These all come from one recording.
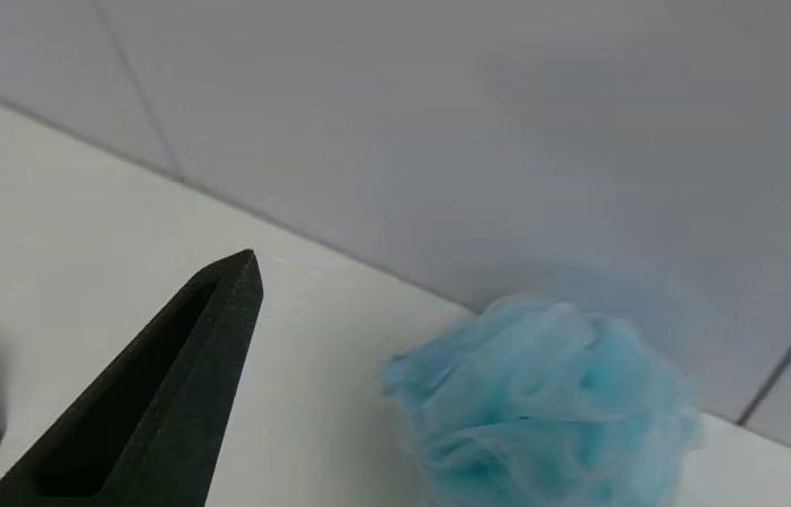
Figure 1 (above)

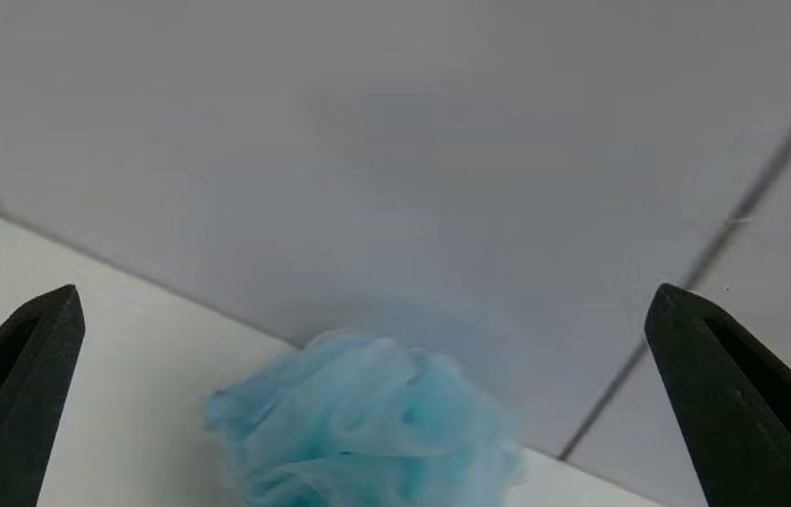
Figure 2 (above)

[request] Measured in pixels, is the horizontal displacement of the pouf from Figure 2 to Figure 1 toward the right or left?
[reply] right
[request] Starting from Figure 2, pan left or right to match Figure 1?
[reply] left
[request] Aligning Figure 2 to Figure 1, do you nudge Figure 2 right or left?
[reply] right
